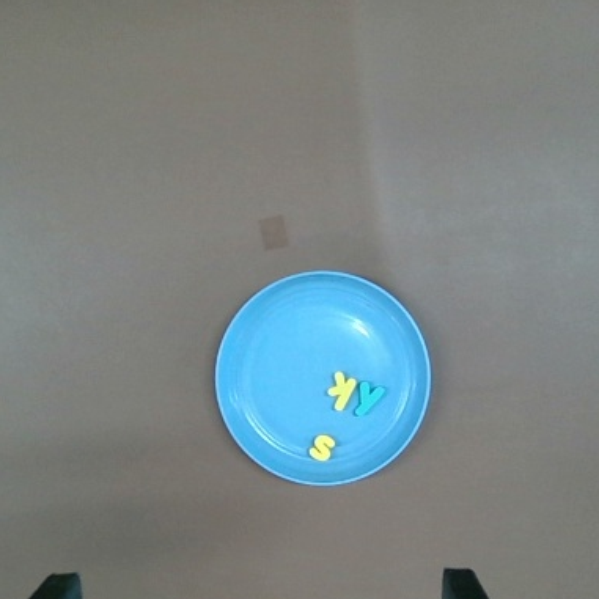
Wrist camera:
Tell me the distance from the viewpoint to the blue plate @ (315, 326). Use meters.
Close to 0.575 meters.

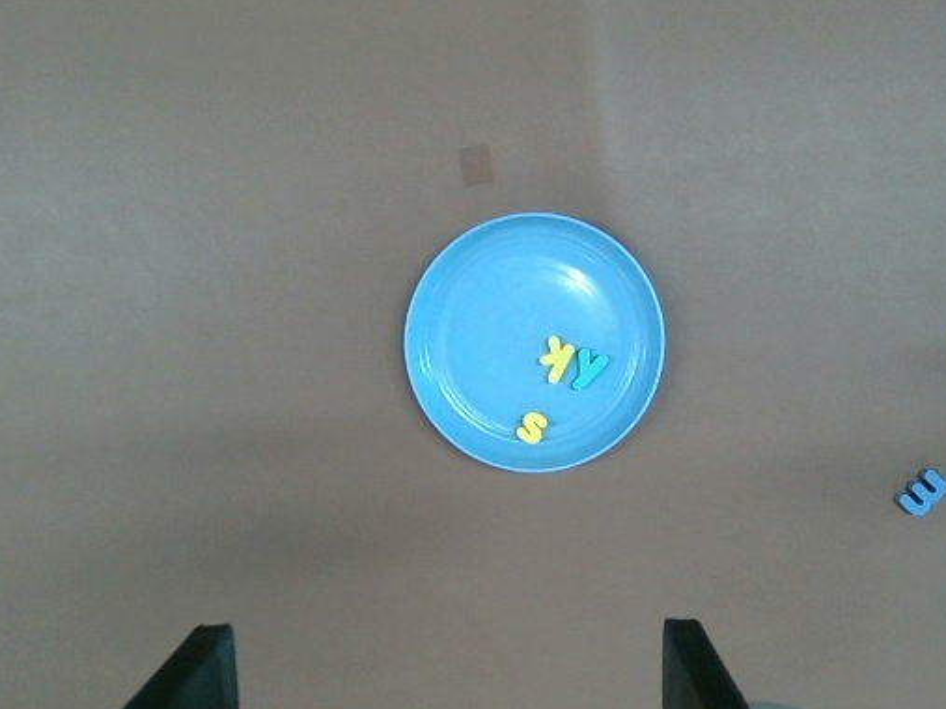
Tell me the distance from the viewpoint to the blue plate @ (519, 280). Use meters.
Close to 0.561 meters.

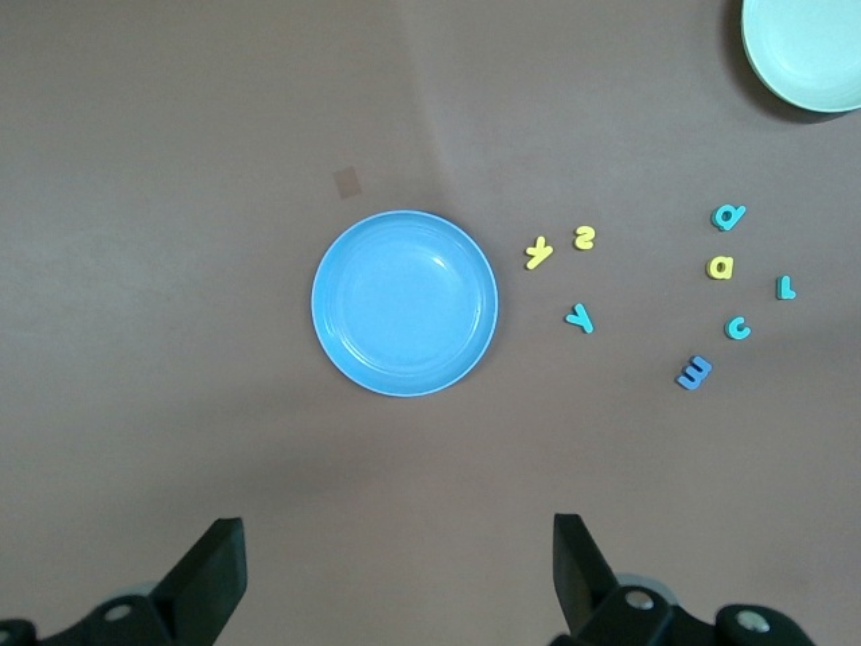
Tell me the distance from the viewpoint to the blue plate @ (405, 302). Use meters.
Close to 0.570 meters.

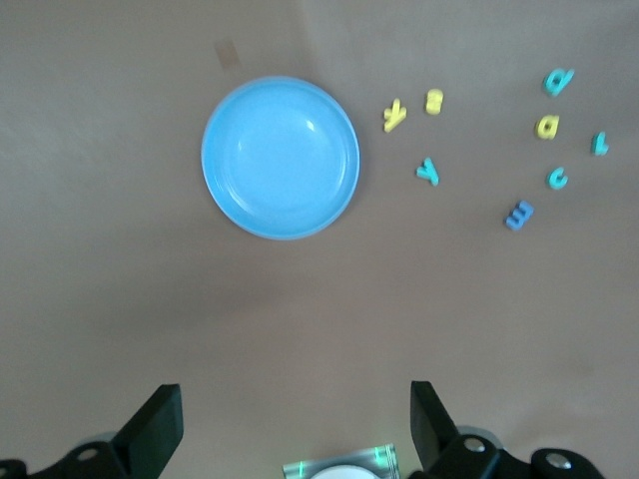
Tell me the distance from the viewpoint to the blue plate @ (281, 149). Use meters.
Close to 0.497 meters.

